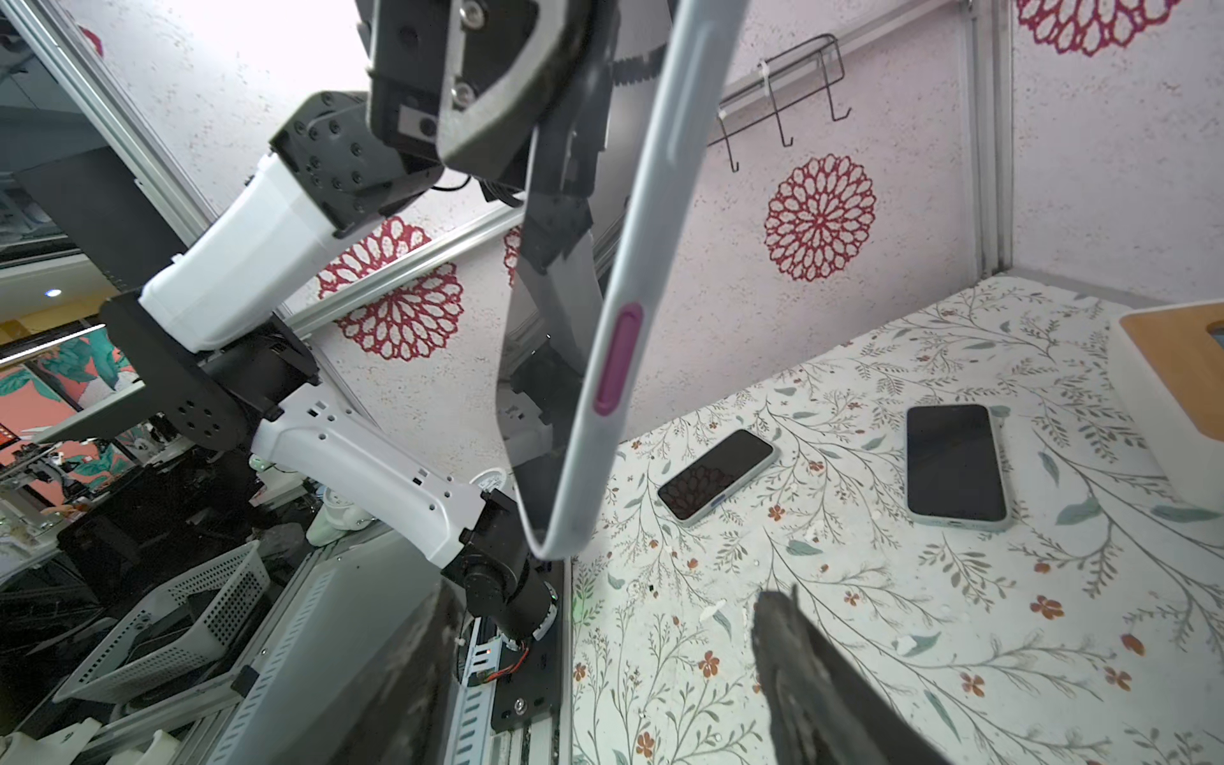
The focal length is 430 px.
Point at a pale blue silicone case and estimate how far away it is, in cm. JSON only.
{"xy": [614, 375], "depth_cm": 8.9}
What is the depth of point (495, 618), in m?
0.435
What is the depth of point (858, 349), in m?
0.632
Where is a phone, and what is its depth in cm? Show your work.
Pixel: (741, 455)
Edge pixels: (670, 510), (762, 440)
Size in the image = √((762 - 670)² + (510 - 440)²) = 116 px
True size ≈ 14.7 cm
Depth = focal length · true size / size in the image = 430 · 14.7 / 116 = 54.5 cm
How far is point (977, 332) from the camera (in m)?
0.557
